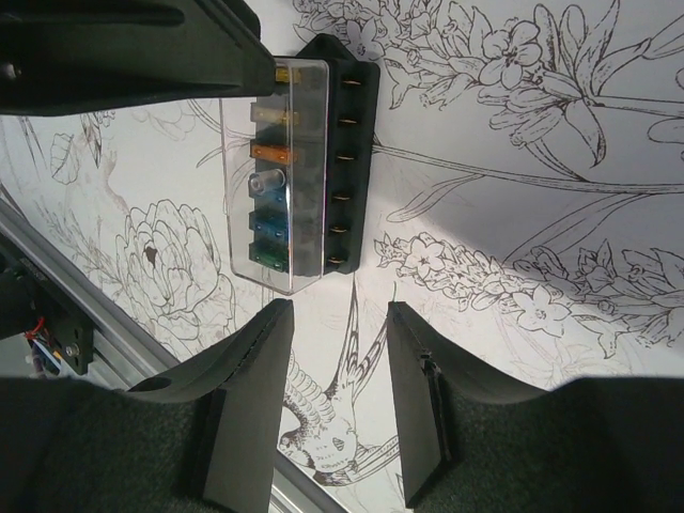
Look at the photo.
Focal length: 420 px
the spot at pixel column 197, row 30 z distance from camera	0.12 m
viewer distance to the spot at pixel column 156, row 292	0.31 m
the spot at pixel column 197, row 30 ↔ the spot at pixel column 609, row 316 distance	0.17 m
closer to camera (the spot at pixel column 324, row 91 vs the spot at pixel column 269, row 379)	The spot at pixel column 269, row 379
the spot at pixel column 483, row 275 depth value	0.17 m
